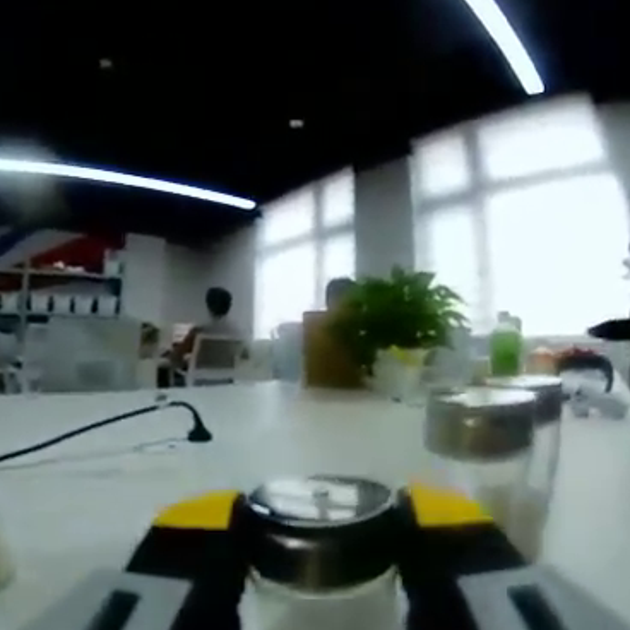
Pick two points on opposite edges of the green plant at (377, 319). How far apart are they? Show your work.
Physical size ~ 38.3 cm
Edges: (334, 333), (456, 294)
Apparent size = sqrt((456 - 334)**2 + (333 - 294)**2) = 128 px
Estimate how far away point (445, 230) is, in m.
2.630
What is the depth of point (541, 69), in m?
1.759
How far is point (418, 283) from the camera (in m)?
1.014
